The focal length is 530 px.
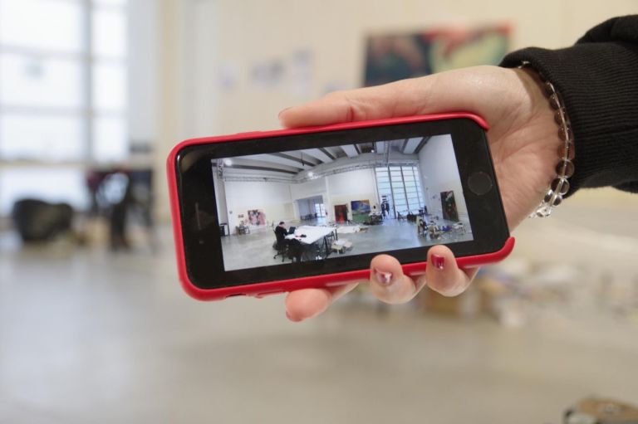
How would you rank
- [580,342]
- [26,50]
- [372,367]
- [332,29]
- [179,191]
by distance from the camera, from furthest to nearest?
[26,50]
[332,29]
[580,342]
[372,367]
[179,191]

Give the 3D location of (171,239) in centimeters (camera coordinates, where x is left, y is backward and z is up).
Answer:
(83, -299, -16)

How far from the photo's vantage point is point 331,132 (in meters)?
0.56

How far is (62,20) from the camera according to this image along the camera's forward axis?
3.89 metres

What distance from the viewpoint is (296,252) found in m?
0.53

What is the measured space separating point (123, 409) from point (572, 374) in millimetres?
937

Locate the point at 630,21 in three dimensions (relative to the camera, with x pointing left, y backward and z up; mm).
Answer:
(-360, -608, 220)

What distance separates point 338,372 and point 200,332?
0.44 m

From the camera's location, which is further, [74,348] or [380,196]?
[74,348]

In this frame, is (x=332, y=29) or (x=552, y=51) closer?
(x=552, y=51)

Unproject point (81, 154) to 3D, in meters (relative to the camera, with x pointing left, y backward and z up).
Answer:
(1.83, -4.07, 0.44)

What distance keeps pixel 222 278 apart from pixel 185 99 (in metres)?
3.36

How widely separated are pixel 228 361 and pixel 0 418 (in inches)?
17.9

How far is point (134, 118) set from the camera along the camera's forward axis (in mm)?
4098

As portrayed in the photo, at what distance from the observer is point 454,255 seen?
0.54 m

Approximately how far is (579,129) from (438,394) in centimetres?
64

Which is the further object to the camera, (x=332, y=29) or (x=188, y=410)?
(x=332, y=29)

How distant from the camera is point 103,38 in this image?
408cm

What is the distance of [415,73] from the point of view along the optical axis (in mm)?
2570

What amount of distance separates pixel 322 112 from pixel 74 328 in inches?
46.5

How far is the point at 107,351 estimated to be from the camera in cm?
124

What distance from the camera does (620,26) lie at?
0.62 m

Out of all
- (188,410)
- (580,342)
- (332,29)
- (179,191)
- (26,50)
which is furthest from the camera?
(26,50)
